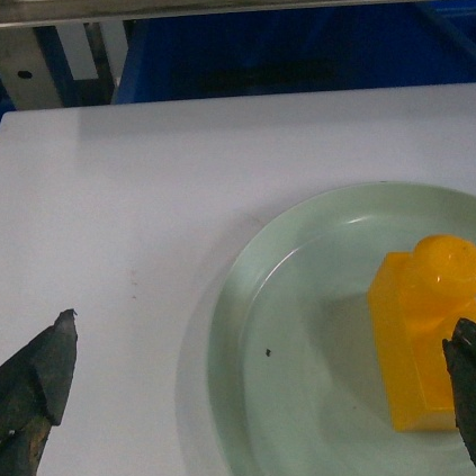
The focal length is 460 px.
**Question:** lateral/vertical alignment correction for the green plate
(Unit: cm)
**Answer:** Right: 2.4cm; down: 8.4cm

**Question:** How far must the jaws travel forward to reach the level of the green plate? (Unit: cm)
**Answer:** 5.0cm

